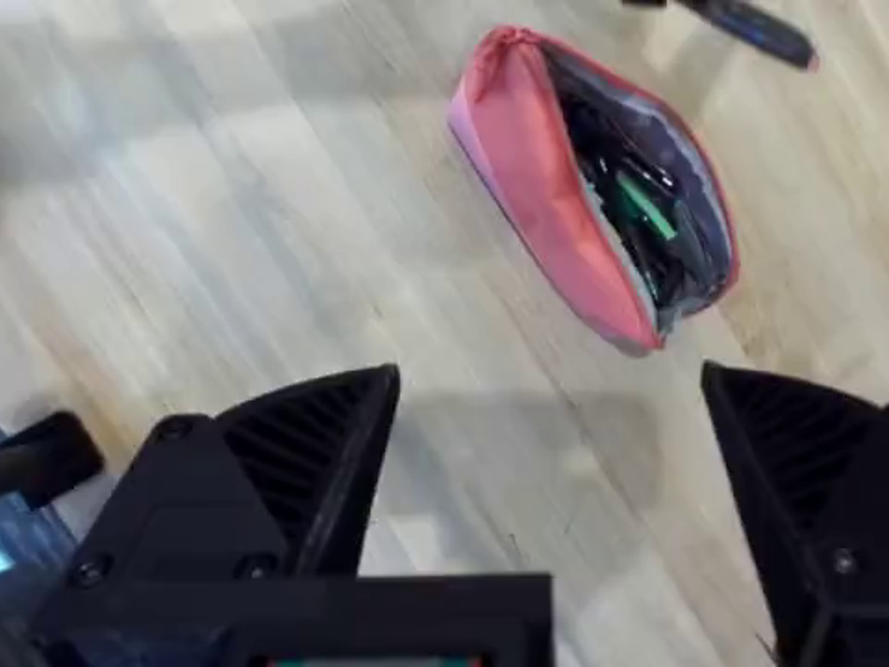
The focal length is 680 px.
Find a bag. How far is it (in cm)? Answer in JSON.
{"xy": [593, 232], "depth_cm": 41.1}
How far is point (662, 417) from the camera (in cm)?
49.7
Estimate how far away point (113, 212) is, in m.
0.446
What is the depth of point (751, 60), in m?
0.514
